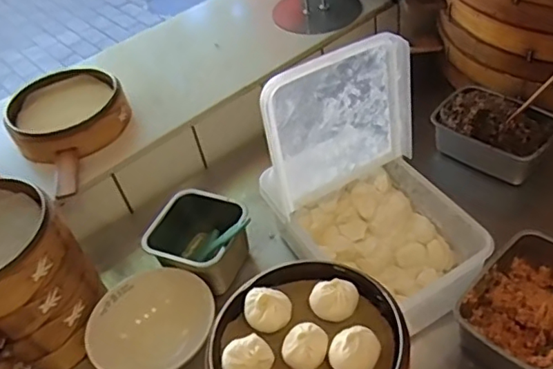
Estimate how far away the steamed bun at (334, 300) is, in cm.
52.7
